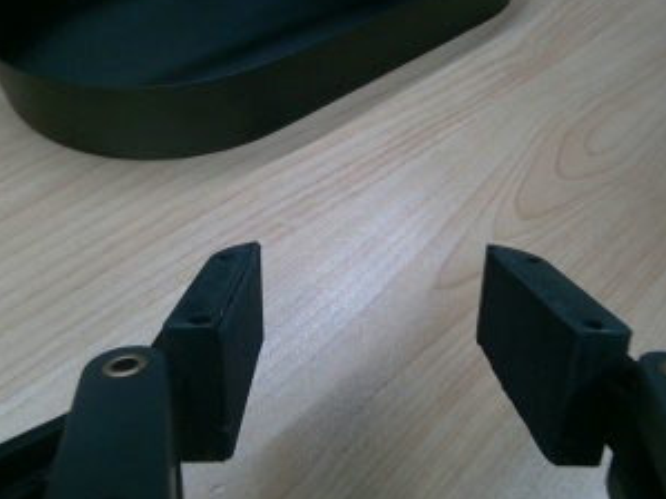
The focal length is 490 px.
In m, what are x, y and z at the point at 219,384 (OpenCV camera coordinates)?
(-0.017, 0.020, 0.072)

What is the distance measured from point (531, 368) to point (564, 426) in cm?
1.1

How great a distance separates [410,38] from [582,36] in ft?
0.33

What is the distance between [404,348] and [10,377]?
0.11m

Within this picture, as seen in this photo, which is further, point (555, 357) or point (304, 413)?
point (304, 413)

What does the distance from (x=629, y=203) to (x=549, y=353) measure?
13.2 cm

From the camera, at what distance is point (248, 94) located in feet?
0.58

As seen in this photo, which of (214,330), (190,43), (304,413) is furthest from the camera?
(190,43)

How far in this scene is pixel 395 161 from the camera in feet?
0.61

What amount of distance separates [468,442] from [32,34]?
25.1 centimetres

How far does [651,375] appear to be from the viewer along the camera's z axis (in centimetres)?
6.4

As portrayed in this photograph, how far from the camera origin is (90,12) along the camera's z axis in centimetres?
24.2

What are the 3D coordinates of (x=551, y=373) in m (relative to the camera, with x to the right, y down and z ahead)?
(0.034, 0.019, 0.075)

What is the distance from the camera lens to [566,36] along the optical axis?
0.25 metres

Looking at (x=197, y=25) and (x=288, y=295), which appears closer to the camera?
(x=288, y=295)

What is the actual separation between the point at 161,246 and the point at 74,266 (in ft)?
0.09

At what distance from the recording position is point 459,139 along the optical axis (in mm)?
198

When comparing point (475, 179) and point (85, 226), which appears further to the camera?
point (475, 179)

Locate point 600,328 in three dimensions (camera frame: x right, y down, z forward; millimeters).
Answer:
(39, 11, 70)

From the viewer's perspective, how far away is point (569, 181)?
0.18 meters

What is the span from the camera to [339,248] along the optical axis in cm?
16.0

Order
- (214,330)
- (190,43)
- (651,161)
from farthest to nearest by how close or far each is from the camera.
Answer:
(190,43) > (651,161) > (214,330)

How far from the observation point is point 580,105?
0.21m
